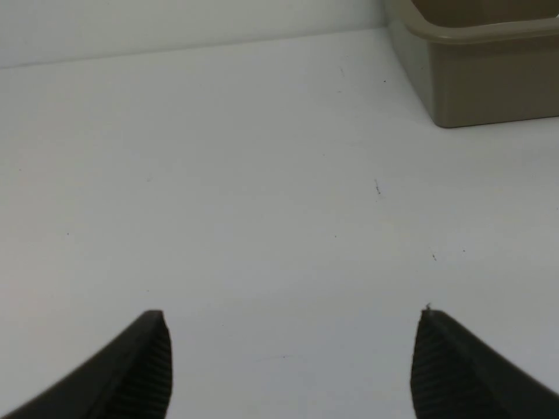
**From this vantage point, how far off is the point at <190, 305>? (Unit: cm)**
~30.1 cm

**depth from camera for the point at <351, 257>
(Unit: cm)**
~31.9 cm

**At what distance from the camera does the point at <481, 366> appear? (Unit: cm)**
~8.9 cm

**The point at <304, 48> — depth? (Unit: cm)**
~54.0 cm

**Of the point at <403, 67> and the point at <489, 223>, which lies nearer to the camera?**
The point at <489, 223>

